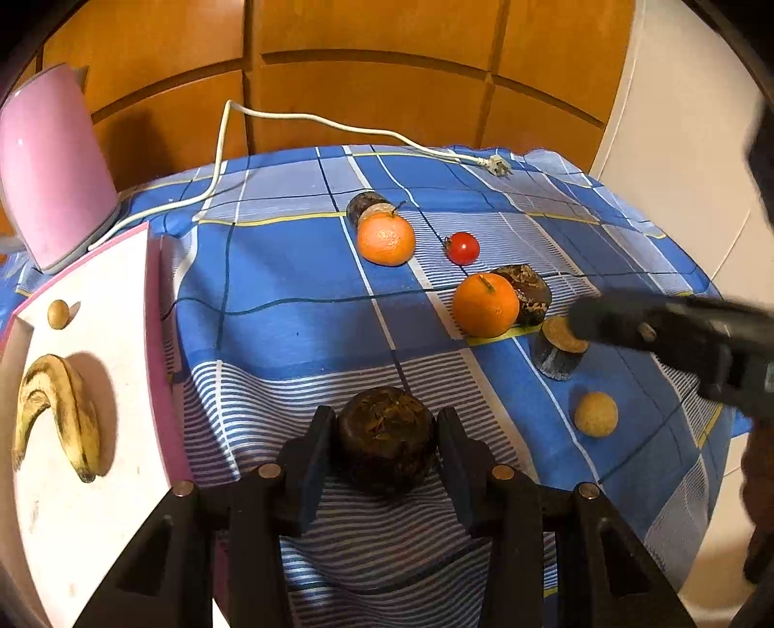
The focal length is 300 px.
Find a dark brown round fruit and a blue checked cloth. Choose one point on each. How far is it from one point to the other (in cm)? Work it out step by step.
Dark brown round fruit: pixel (385, 435), depth ≈ 10.0 cm
Blue checked cloth: pixel (290, 275), depth ≈ 19.0 cm
Offset in the image plane ≈ 9.8 cm
Depth offset = 19.0 - 10.0 = 9.0 cm
Straight-line distance = √(offset in the image plane² + depth offset²) = √(9.8² + 9.0²) = 13.3 cm
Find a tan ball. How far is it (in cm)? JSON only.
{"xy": [596, 414], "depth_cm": 12.4}
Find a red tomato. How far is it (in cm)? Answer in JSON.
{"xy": [463, 248], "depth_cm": 20.8}
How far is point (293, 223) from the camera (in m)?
0.230
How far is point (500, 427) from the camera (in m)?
0.135
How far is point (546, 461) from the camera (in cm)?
12.3
